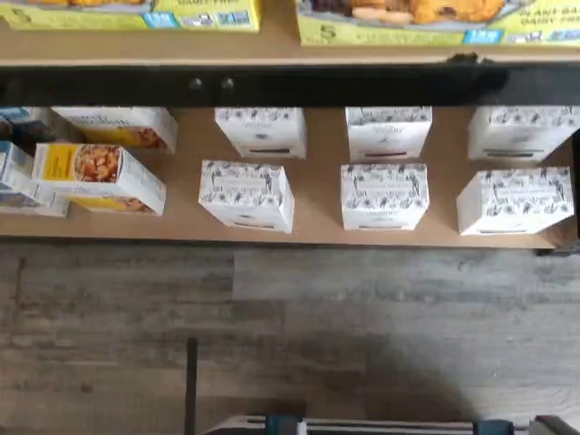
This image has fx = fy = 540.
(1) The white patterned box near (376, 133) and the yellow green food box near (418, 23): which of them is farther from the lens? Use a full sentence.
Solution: Between the white patterned box near (376, 133) and the yellow green food box near (418, 23), the greater distance from the camera belongs to the white patterned box.
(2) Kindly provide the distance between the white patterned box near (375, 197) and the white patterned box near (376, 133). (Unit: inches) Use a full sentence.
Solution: Measured point to point, the white patterned box near (375, 197) and the white patterned box near (376, 133) are 5.1 in apart.
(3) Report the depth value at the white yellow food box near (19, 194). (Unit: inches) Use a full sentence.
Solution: The white yellow food box near (19, 194) is at a depth of 34.5 in.
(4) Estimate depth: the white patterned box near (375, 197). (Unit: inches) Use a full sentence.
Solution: Measured from the camera, the white patterned box near (375, 197) is 30.6 in away.
